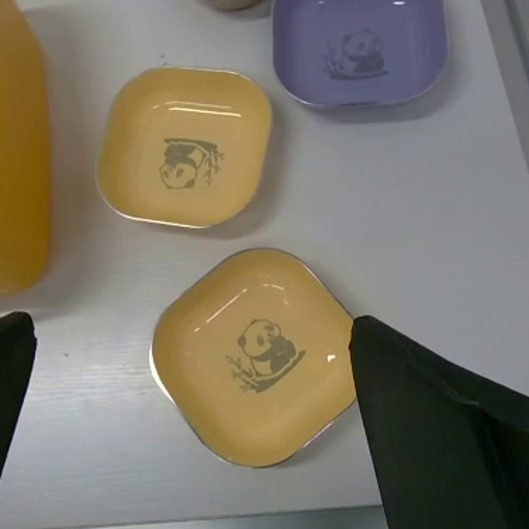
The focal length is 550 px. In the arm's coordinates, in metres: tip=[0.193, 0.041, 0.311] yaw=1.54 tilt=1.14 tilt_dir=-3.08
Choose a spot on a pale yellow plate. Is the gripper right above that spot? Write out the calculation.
Pale yellow plate: pixel (249, 348)
Going straight down, the gripper lands at: (280, 379)
Gap right in the image ≈ -0.025 m
Gap up in the image ≈ 0.025 m
Image right, in the arm's axes = (cos(yaw), sin(yaw)) = (cos(1.54), sin(1.54)) = (0.031, 1.000)
Image up, in the arm's axes = (-sin(yaw), cos(yaw)) = (-1.000, 0.031)
Move = gap right × image right + gap up × image up = -0.025 × (0.031, 1.000) + 0.025 × (-1.000, 0.031) = (-0.026, -0.024) m
New position = tip + move = (0.193, 0.041) + (-0.026, -0.024) = (0.167, 0.017) m
Distance to move = √((-0.026)² + (-0.024)²) = 0.035 m
Lined up (within 0.02 m)? 0.035 ≥ 0.02, so no
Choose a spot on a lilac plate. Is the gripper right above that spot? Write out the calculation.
Lilac plate: pixel (359, 24)
Going straight down, the gripper lands at: (280, 379)
Gap right in the image ≈ 0.081 m
Gap up in the image ≈ 0.316 m
Image right, in the arm's axes = (cos(yaw), sin(yaw)) = (cos(1.54), sin(1.54)) = (0.031, 1.000)
Image up, in the arm's axes = (-sin(yaw), cos(yaw)) = (-1.000, 0.031)
Move = gap right × image right + gap up × image up = 0.081 × (0.031, 1.000) + 0.316 × (-1.000, 0.031) = (-0.313, 0.091) m
New position = tip + move = (0.193, 0.041) + (-0.313, 0.091) = (-0.120, 0.132) m
Distance to move = √((-0.313)² + 0.091²) = 0.326 m
Lined up (within 0.02 m)? 0.326 ≥ 0.02, so no
